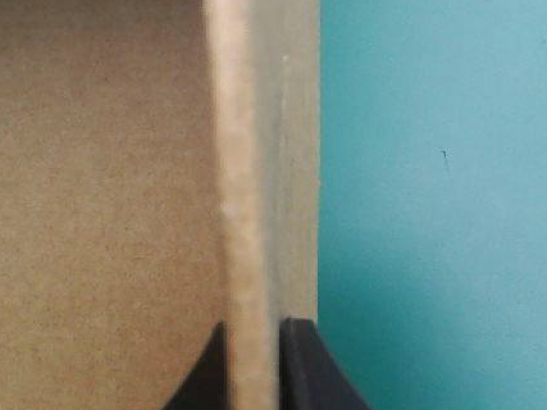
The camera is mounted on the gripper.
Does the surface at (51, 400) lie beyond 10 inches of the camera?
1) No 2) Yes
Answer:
1
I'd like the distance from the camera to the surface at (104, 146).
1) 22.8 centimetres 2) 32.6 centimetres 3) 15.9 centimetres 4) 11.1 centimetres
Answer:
3
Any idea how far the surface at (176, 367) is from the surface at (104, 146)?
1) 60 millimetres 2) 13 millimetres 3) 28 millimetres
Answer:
1
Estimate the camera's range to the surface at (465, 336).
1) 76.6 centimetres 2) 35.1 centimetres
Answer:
2
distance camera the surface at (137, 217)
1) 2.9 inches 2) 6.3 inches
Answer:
2
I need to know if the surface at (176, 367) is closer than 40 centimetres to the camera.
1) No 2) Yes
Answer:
2
